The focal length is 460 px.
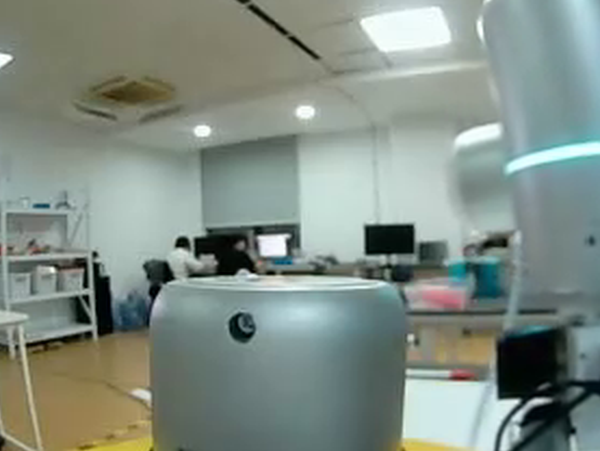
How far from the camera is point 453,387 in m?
0.726

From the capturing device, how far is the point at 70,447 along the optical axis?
6.438ft

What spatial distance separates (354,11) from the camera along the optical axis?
3029 millimetres

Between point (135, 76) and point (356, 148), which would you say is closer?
point (135, 76)

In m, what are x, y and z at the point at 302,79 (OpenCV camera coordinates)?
(0.027, -1.431, 4.337)

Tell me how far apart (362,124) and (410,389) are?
16.127ft

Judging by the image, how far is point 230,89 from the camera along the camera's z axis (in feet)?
14.814

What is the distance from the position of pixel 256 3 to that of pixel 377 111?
100.24 inches

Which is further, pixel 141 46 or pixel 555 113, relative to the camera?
pixel 141 46

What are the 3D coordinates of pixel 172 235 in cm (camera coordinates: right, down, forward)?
(-170.0, 12.4, 596.2)

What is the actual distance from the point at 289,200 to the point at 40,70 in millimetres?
3253

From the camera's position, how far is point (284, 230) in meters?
5.609

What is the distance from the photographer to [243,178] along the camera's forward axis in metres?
5.818

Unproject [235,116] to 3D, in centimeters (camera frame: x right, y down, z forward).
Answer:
(-72.9, -124.3, 506.9)

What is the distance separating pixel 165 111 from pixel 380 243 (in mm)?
2817

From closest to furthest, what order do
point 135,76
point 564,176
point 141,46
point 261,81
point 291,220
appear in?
point 564,176, point 141,46, point 135,76, point 261,81, point 291,220

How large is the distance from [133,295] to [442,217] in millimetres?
3813

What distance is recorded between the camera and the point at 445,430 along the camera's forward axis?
0.552 m

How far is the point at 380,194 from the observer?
5.254m

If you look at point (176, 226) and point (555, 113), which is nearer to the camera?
point (555, 113)

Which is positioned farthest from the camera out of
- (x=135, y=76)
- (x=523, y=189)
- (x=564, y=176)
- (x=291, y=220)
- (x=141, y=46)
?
(x=291, y=220)

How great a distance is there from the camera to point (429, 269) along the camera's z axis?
4.832 m

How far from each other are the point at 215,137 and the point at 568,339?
5.719 m
